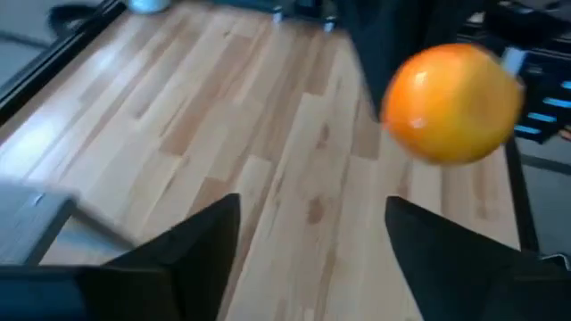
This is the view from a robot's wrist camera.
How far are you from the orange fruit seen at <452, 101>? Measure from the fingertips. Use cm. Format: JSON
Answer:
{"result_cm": 6.1}
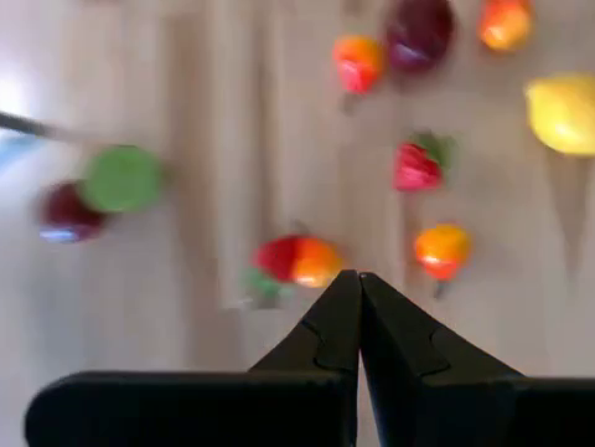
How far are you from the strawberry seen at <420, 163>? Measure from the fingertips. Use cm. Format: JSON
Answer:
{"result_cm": 15.1}
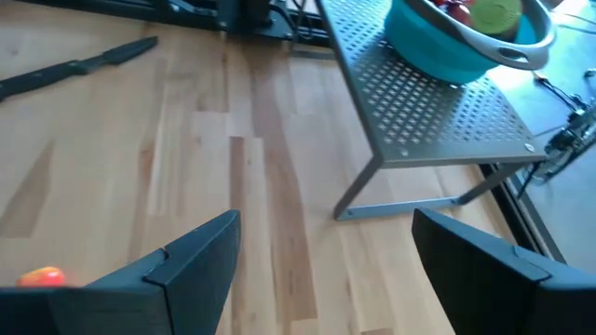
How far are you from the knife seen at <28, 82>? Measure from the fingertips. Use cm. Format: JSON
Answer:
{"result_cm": 43.6}
